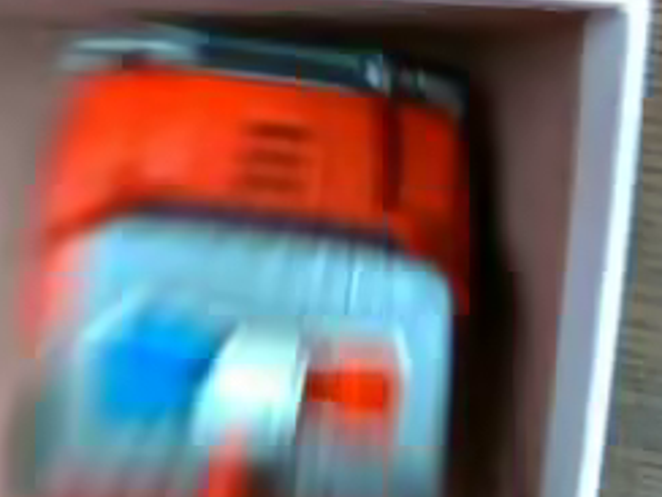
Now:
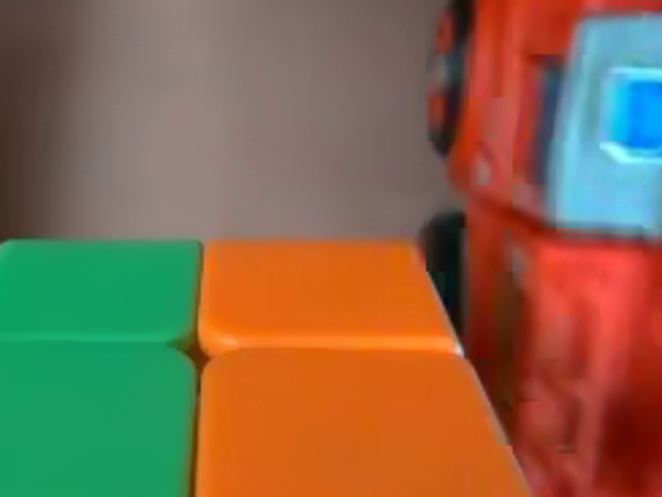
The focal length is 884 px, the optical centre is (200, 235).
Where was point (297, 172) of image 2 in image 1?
[6, 312]
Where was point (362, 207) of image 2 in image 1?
hidden
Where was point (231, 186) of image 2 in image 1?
out of view
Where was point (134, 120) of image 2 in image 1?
out of view
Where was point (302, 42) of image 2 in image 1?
out of view
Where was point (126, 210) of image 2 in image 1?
out of view
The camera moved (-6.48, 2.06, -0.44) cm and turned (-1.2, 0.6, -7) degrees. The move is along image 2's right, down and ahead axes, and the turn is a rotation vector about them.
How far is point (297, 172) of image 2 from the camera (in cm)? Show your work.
Same point in image 1: (6, 312)
Lens distortion: small
Without the rotation = (6, 312) rotated by (1.2, -0.6, 7) degrees = (-10, 269)
Disparity in x = -10 - 297 = -307 px
Pixels from centre = -10 - 200 = -210 px
Depth = (focal length * move right - pixels from centre * move ahead) / disparity = (884 * (-6.48) - (-210) * (-0.44)) / (-307) = (-5728.32 - 92.4) / (-307) = -5820.72 / (-307) = 19.0 cm
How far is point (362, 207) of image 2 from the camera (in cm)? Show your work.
Same point in image 1: hidden, so can't triangulate
Depth by eye ~ 18.8 cm
